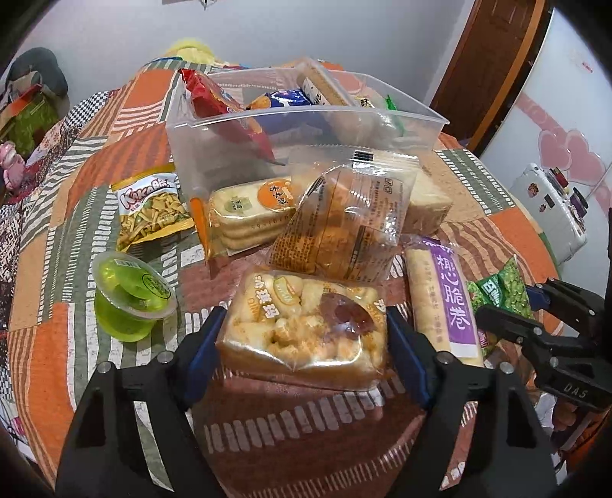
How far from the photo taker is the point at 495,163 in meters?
0.922

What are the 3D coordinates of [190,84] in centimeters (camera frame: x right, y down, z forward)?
(-9.4, -13.3, 14.0)

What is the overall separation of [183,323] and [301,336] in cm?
7.9

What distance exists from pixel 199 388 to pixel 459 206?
0.275 m

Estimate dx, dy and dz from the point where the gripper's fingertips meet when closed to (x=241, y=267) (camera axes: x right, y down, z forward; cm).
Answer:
(-4.0, -2.3, 1.0)

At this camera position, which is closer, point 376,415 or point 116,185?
point 376,415

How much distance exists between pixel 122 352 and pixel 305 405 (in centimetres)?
11.7

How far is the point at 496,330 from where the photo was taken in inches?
4.22

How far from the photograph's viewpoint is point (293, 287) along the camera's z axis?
107 millimetres

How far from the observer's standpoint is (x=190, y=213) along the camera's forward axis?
0.155 m

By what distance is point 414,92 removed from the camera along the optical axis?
1705 millimetres

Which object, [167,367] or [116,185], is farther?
[116,185]

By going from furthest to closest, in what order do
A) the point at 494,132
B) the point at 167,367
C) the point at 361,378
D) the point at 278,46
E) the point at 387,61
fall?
the point at 387,61
the point at 278,46
the point at 494,132
the point at 361,378
the point at 167,367

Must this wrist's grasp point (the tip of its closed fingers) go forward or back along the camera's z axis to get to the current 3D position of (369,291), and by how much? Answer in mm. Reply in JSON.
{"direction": "back", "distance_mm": 21}

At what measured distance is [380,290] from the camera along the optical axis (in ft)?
0.371

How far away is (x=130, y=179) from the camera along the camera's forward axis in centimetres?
15.7

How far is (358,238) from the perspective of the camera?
110 millimetres

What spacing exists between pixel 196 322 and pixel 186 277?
0.107 ft

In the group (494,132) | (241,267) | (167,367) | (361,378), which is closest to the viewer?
(167,367)

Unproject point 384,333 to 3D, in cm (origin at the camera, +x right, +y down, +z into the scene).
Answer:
(3.4, 3.8, 9.6)

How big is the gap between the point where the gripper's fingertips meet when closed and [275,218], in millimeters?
57

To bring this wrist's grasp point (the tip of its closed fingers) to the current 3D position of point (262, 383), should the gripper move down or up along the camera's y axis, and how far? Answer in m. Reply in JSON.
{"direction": "down", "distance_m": 0.031}

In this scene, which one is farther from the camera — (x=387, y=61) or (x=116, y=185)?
(x=387, y=61)

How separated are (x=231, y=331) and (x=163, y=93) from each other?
59.8 centimetres

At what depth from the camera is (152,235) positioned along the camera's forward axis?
0.139 metres

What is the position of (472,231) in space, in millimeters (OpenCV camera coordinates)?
(167, -17, 194)

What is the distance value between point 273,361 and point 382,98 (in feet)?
1.030
